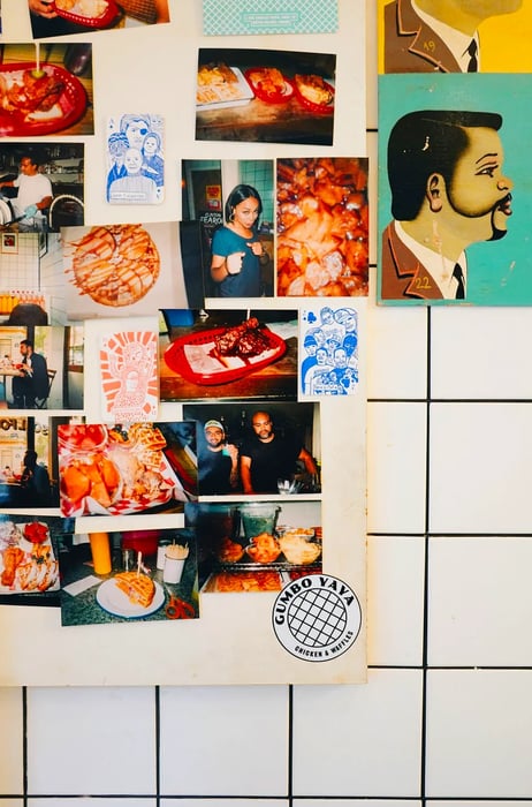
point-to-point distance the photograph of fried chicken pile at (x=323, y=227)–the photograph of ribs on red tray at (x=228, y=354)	17 centimetres.
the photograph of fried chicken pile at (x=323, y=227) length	15 centimetres.
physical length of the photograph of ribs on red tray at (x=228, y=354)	15 centimetres.
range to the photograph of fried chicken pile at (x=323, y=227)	123 centimetres.
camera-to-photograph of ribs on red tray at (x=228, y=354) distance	123 centimetres.
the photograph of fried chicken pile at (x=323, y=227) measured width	10 centimetres.
